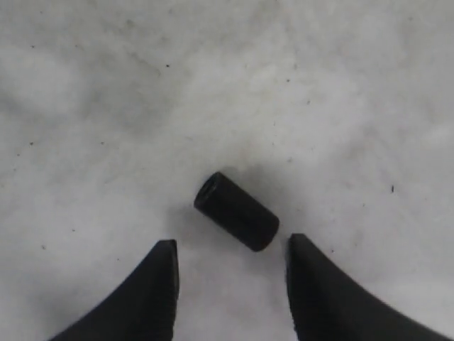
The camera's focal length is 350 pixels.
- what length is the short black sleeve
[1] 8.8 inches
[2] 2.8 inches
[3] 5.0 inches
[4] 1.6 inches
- [4]
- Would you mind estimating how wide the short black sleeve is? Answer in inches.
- 0.7 inches
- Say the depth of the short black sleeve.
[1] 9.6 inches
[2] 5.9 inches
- [2]
